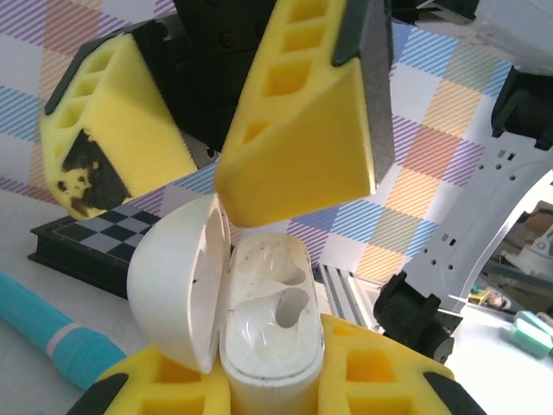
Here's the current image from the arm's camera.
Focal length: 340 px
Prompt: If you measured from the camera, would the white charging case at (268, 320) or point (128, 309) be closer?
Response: white charging case at (268, 320)

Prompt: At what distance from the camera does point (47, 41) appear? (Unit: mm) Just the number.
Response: 595

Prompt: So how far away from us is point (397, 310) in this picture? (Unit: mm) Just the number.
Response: 387

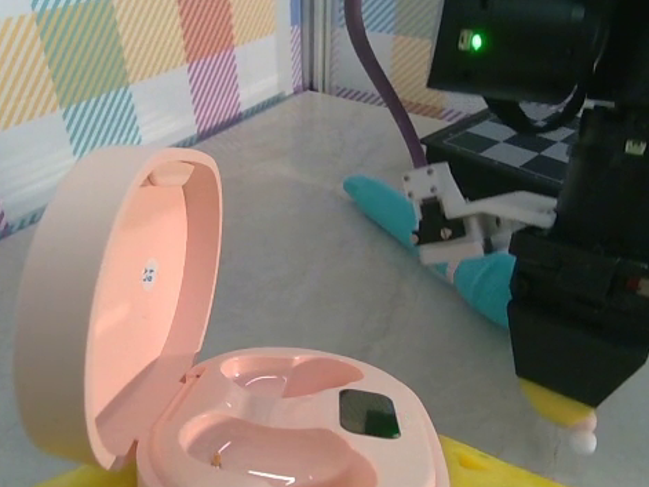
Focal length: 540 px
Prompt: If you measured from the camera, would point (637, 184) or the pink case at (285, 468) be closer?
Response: pink case at (285, 468)

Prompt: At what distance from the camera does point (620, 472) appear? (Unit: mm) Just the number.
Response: 291

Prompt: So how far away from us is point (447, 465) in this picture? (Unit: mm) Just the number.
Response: 76

